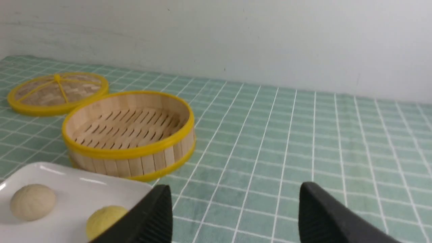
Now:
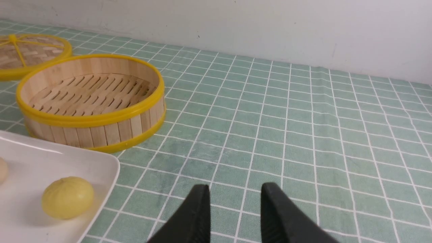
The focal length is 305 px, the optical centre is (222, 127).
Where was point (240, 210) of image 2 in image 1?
[271, 238]
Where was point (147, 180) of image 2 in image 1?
[181, 207]
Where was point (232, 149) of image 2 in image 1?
[260, 176]
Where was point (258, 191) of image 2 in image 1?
[288, 218]
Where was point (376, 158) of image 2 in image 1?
[408, 183]
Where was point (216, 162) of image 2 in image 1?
[245, 189]
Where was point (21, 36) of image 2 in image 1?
[63, 75]
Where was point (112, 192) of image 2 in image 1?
hidden
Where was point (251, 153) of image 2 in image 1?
[279, 180]
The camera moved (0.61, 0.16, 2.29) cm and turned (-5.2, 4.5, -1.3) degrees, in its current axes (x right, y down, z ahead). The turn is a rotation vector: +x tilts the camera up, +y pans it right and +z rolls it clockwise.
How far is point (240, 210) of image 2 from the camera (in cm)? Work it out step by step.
Same point in image 1: (271, 238)
Lens distortion: small
With the camera's turn undone = (271, 238) rotated by (5.2, -4.5, 1.3) degrees = (244, 207)
Shift in x = 244 − 240 = 4 px, too small to triangulate
Depth ≈ 40.0 cm
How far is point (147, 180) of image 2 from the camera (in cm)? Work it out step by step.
Same point in image 1: (181, 207)
Lens distortion: small
With the camera's turn undone = (181, 207) rotated by (5.2, -4.5, 1.3) degrees = (156, 178)
Shift in x = 156 − 147 = 9 px, too small to triangulate
Depth ≈ 43.3 cm
